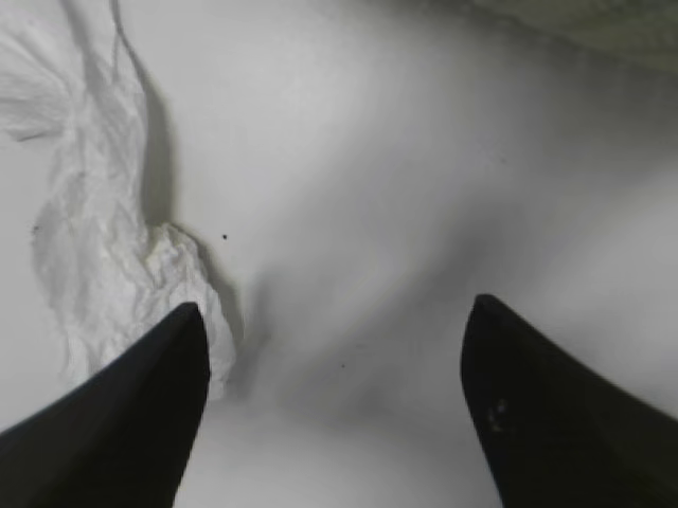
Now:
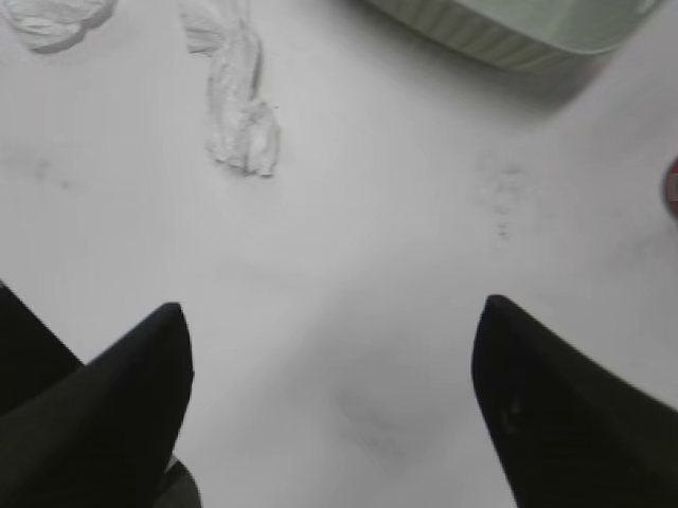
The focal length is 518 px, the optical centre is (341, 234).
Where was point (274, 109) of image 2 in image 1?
[219, 243]
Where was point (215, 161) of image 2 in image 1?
hidden
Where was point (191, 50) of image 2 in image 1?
[18, 137]
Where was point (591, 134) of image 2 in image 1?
out of view
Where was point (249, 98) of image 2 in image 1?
[142, 249]
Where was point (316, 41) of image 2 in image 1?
[287, 84]
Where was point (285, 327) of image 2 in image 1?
out of view
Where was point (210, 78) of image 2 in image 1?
[47, 216]
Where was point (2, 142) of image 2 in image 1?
out of view
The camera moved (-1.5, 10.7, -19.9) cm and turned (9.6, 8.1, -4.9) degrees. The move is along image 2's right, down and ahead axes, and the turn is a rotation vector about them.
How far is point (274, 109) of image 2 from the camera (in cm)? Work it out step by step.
In image 1: (219, 243)
Lens distortion: small
Without the rotation = (219, 243) rotated by (-9.6, -8.1, 4.9) degrees = (132, 319)
Parallax in y = 319 - 109 = 210 px
Pixels from centre = 319 - 234 = 85 px
Depth = (focal length * move down - pixels from centre * move ahead) / parallax = (518 * 10.7 - 85 * (-19.9)) / 210 = (5542.6 - (-1691.5)) / 210 = 7234.1 / 210 = 34.4 cm
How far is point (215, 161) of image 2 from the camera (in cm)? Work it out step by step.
In image 1: hidden, so can't triangulate
Depth ~ 34.5 cm
